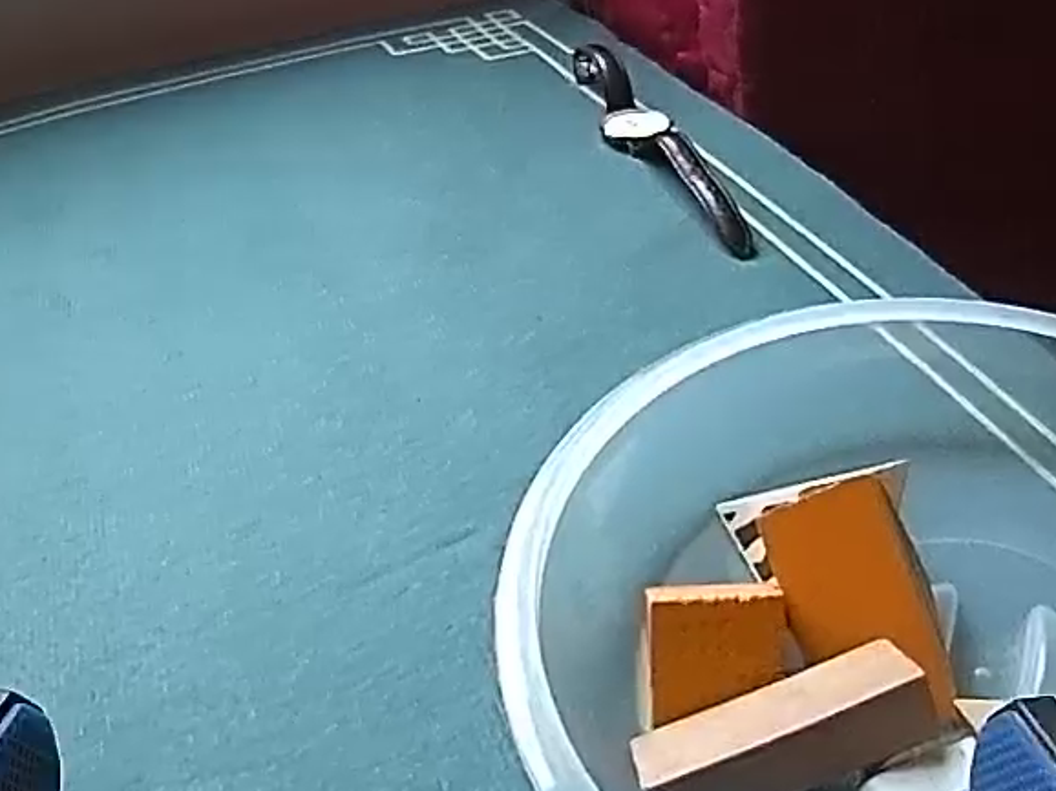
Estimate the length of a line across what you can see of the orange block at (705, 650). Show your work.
Actual size ≈ 3.4 cm
Edge pixels: (640, 658), (795, 641)
Size in the image = sqrt((795 - 640)^2 + (658 - 641)^2) = 156 px
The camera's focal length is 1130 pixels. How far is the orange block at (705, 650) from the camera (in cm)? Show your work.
Depth = focal length * actual size / size in the image = 1130 * 3.4 / 156 = 24.6 cm
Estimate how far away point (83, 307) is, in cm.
40.6
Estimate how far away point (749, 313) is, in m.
0.38
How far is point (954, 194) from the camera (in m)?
0.56
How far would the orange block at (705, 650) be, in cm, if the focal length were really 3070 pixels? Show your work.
Depth = focal length * actual size / size in the image = 3070 * 3.4 / 156 = 66.9 cm
